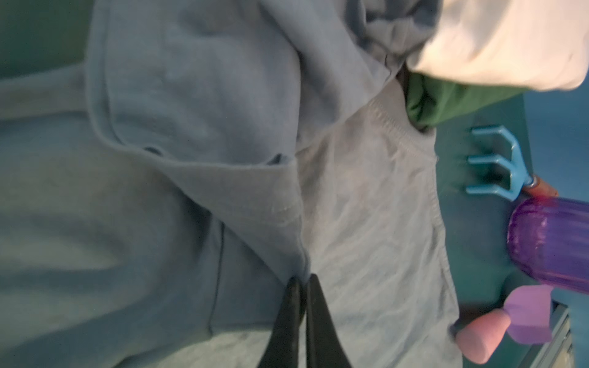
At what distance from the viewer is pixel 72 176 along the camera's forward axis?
0.082 metres

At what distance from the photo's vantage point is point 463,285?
23.9 centimetres

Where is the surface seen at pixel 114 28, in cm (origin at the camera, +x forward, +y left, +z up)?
(8.6, 7.6, 5.7)

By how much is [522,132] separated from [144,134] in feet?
1.482

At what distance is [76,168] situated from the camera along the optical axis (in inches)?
3.20

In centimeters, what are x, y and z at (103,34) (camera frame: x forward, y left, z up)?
(8.5, 8.0, 5.4)

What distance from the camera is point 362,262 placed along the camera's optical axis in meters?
0.175

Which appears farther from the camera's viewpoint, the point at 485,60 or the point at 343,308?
the point at 343,308

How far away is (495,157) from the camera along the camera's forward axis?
23.2 cm

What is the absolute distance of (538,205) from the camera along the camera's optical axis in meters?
0.270

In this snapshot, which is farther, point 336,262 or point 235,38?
point 336,262

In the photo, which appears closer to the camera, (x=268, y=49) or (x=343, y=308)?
(x=268, y=49)

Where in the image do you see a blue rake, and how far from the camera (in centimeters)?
[520, 174], 24.8 centimeters

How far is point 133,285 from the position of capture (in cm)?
9.0

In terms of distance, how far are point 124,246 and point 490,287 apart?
38.3 centimetres

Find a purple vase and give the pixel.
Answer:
(548,242)

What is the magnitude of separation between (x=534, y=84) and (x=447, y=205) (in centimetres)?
11.8

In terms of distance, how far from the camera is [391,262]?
18.9cm

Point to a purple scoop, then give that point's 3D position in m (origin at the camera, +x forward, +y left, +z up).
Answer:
(529, 318), at (0.262, -0.297, -0.171)

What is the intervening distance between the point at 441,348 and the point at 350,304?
0.476 feet
